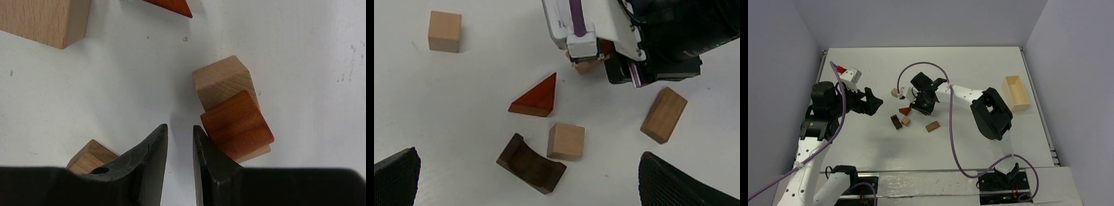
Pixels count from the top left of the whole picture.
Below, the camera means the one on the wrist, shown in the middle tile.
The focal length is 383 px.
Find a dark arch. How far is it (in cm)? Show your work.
Location: (531, 164)
Opposite edges: (506, 147), (558, 182)
Apparent size = sqrt((558 - 506)^2 + (182 - 147)^2) = 63 px
True size: about 5.9 cm
Depth = focal length * true size / apparent size = 383 * 5.9 / 63 = 35.9 cm
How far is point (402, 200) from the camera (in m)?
0.133
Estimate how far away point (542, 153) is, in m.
0.395
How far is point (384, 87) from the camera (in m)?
0.378
